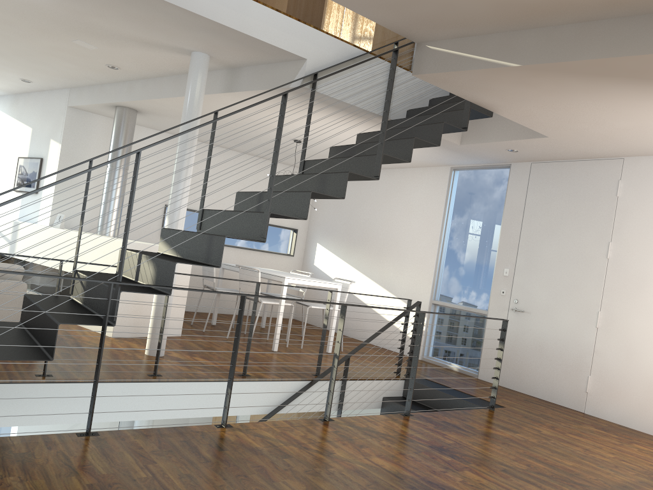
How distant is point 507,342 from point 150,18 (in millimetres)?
4160

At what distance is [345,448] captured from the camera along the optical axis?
2.94 metres

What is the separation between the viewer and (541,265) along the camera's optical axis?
5.28 meters

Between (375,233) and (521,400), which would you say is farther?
(375,233)

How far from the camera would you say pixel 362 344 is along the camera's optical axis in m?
4.75

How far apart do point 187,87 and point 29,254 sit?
9.23 feet

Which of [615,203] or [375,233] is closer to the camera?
[615,203]

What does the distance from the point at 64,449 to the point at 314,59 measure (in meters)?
3.13

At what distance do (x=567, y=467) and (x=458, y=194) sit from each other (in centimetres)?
363

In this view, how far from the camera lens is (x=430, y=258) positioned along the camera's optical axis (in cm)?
641

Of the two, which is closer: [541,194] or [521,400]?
[521,400]

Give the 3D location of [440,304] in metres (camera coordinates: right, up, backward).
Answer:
(1.26, -0.49, -6.22)

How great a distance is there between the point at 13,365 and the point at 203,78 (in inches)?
97.8

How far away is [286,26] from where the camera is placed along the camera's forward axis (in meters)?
4.07

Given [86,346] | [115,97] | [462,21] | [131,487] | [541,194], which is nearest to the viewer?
[131,487]

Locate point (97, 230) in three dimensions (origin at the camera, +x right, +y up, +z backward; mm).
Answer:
(-2384, 304, -5896)

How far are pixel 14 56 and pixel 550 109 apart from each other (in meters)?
4.82

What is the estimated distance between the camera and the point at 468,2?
297 cm

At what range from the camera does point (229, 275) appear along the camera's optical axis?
772 cm

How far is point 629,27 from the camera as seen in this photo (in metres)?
2.85

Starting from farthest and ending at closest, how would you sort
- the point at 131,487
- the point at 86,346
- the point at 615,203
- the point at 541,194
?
the point at 541,194, the point at 615,203, the point at 86,346, the point at 131,487

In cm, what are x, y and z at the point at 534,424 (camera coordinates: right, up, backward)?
(151, -120, -411)

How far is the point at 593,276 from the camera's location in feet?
16.0
